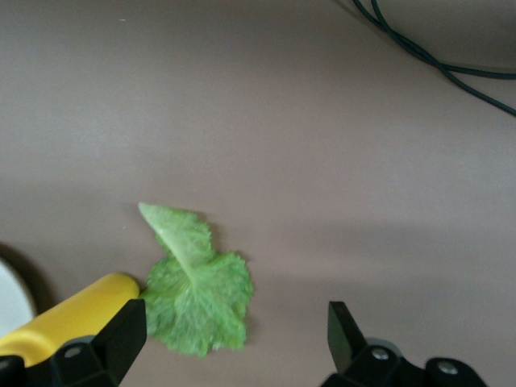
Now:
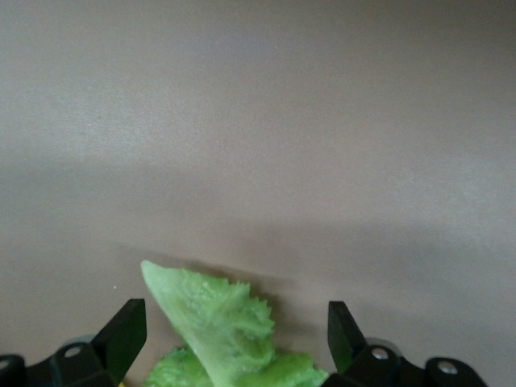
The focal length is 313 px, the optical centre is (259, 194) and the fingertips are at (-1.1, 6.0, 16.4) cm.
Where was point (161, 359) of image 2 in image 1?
[154, 264]
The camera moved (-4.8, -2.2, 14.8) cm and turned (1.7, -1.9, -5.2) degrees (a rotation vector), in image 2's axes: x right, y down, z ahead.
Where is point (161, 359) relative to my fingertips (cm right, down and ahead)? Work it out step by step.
Match in image 1: (154, 264)
Lens distortion: small
With the camera's turn undone = (154, 264) rotated by (-1.7, 1.9, 5.2) degrees = (158, 264)
Disparity in y = 264 − 359 = -95 px
Pixels from centre = 264 − 194 = 70 px
Depth = (focal length × move down − pixels from centre × move ahead) / disparity = (313 × (-2.2) − 70 × 14.8) / (-95) = (-688.6 − 1036) / (-95) = -1724.6 / (-95) = 18.2 cm
Right of the camera = (x − centre x) × depth / focal length = (161 − 259) × 18.2 / 313 = -5.7 cm
Down from the camera = (y − centre y) × depth / focal length = (359 − 194) × 18.2 / 313 = 9.6 cm
From the fingertips = (right, down, depth) − fingertips = (-5.7, 9.6, 18.2) − (-1.1, 6.0, 16.4) = (-4.6, 3.6, 1.8) cm
If I closed now, would that point be between the fingertips? no
